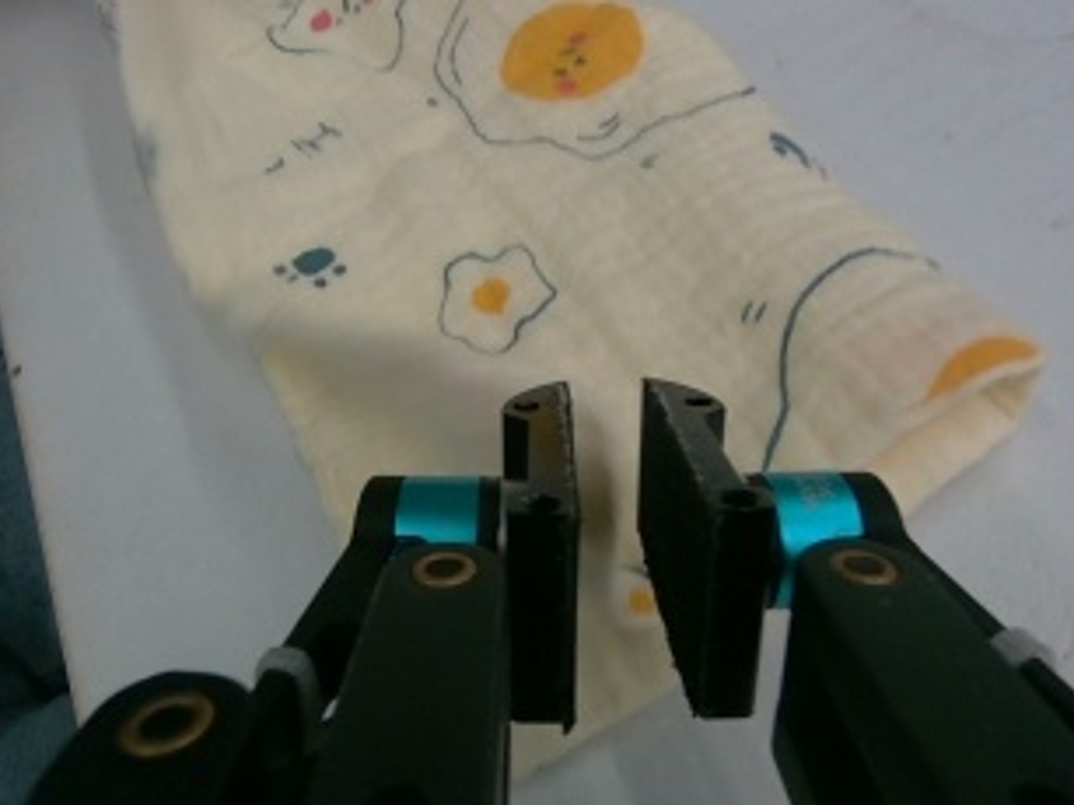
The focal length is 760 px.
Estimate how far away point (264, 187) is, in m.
0.218
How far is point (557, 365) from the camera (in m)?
0.169
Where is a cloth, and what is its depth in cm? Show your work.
Pixel: (495, 201)
Edge pixels: (316, 482), (719, 54)
Size in pixels = sqrt((719 - 316)**2 + (482 - 54)**2) = 588 px
Actual size ~ 14.6 cm
Depth = focal length * actual size / size in pixels = 760 * 14.6 / 588 = 18.9 cm
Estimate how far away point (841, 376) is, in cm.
14.4
